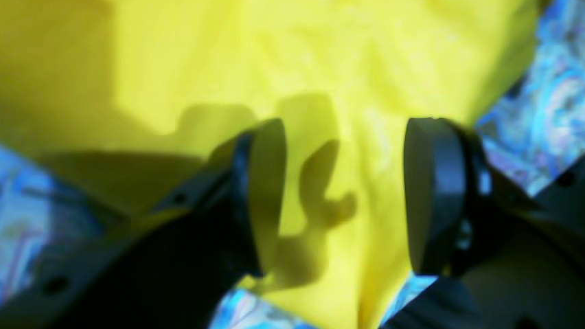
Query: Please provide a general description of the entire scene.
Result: A bright yellow, fabric-like item fills most of the blurred view, lying over a patterned blue and white surface. Two dark gripper fingers extend into the view from the lower left and lower right. Dark shadows fall across the yellow material.
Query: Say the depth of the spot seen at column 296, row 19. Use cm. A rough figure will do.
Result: about 17 cm
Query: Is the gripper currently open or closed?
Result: The gripper is open, with a clear gap between its two fingers.
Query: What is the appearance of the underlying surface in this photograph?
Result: The underlying surface has a mottled blue and white pattern.
